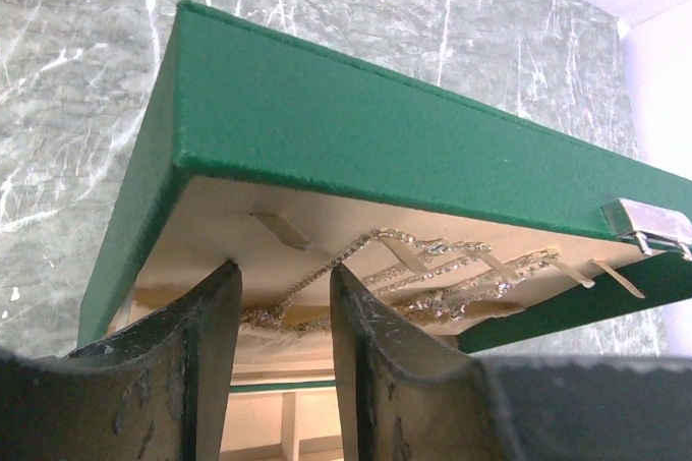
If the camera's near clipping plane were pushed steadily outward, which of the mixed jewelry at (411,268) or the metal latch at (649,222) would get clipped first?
The metal latch
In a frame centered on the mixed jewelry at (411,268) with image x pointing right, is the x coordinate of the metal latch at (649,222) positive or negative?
Positive
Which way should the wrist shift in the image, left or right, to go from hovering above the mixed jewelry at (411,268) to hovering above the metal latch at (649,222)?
Right
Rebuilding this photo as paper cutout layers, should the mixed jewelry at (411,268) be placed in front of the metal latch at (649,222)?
No
